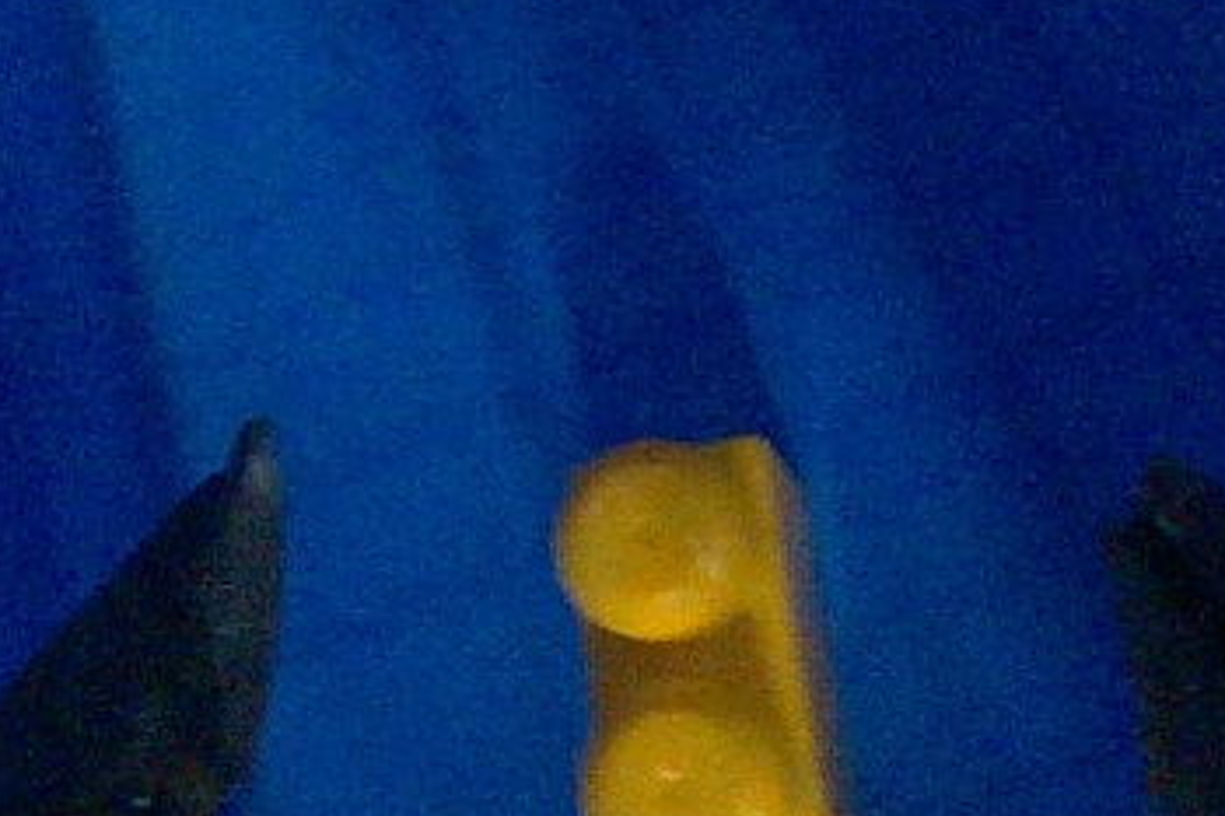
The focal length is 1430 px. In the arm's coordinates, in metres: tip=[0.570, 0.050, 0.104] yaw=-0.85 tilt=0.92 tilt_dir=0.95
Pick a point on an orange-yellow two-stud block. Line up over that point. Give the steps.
Orange-yellow two-stud block: pixel (701, 677)
Where the gripper would land: (908, 637)
Error right in the image ≈ -0.024 m
Error up in the image ≈ -0.007 m
Image right, in the arm's axes = (cos(yaw), sin(yaw)) = (cos(-0.85), sin(-0.85)) = (0.660, -0.751)
Image up, in the arm's axes = (-sin(yaw), cos(yaw)) = (0.751, 0.660)
Move = error right · image right + error up · image up = -0.024 · (0.660, -0.751) + (-0.007) · (0.751, 0.660) = (-0.021, 0.013) m
Target = tip + move = (0.570, 0.050) + (-0.021, 0.013) = (0.549, 0.063) m
Distance to move = √((-0.021)² + 0.013²) = 0.025 m
Lined up before moving (within 0.02 m)? 0.025 ≥ 0.02, so no
